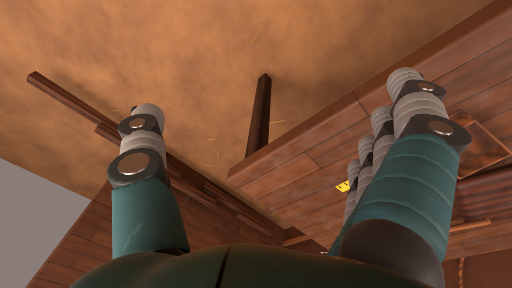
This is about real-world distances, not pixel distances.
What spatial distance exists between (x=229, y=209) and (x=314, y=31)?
1.42m

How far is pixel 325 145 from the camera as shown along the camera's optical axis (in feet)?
1.74

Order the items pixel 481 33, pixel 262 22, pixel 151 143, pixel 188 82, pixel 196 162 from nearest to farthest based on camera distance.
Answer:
pixel 151 143 < pixel 481 33 < pixel 262 22 < pixel 188 82 < pixel 196 162

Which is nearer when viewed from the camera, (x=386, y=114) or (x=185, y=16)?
(x=386, y=114)

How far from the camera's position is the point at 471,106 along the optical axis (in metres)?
0.43

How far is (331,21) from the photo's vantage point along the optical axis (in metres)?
0.98

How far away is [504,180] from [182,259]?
0.77 metres

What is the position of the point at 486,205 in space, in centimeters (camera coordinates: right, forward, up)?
(61.5, 57.8, -16.4)

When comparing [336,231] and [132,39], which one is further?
[132,39]

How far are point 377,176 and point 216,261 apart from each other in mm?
49

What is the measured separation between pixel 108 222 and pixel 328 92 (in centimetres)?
136.7

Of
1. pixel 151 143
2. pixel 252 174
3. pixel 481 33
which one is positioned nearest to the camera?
pixel 151 143

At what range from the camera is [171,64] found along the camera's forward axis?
1176mm

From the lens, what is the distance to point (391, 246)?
1.63 inches

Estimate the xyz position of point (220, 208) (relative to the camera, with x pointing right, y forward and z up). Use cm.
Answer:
(-28.4, 173.6, -51.7)

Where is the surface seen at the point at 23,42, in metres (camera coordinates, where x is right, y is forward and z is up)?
(-1.246, 1.162, 0.544)

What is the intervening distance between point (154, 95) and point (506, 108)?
4.717 ft

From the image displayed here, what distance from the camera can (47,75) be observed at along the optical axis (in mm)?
1282

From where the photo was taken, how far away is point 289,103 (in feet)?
4.18

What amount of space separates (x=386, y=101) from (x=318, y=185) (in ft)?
0.96

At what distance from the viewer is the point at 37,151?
1.75 m

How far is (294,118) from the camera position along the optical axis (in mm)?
1341
